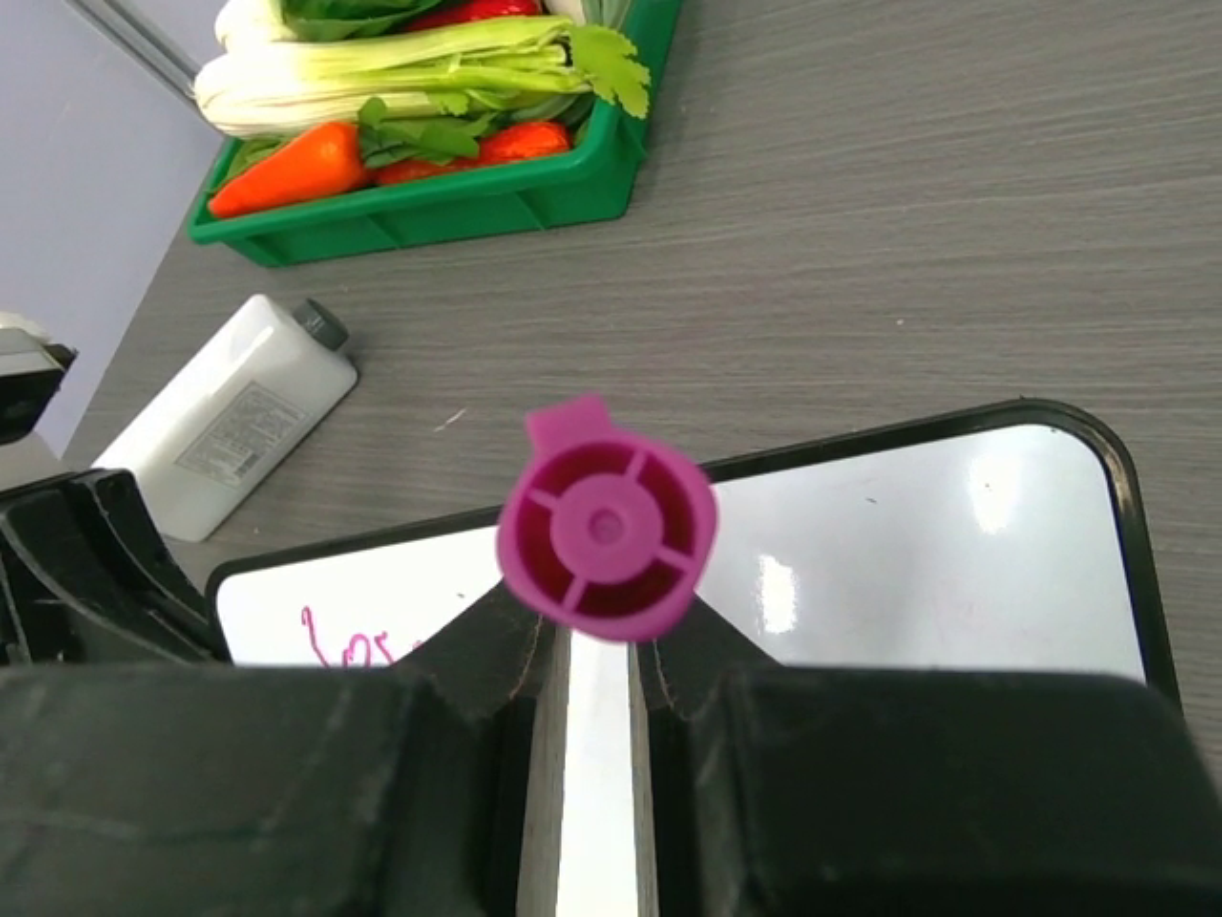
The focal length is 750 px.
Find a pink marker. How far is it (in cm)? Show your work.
Pixel: (608, 516)
Endpoints: (579, 630), (632, 432)
Apparent size = √((632 − 579)² + (630 − 432)²) = 205 px
Physical size ≈ 1.9 cm
Distance from the camera = focal length × physical size / apparent size = 750 × 1.9 / 205 = 7.0 cm
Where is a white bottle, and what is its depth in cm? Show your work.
Pixel: (270, 373)
Endpoints: (187, 366), (282, 457)
Apparent size = √((282 − 187)² + (457 − 366)²) = 132 px
Physical size ≈ 8.0 cm
Distance from the camera = focal length × physical size / apparent size = 750 × 8.0 / 132 = 45.5 cm
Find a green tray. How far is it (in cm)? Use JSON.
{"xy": [583, 186], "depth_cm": 42.0}
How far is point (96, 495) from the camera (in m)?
0.290
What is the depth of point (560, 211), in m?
0.445
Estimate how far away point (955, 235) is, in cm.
34.5
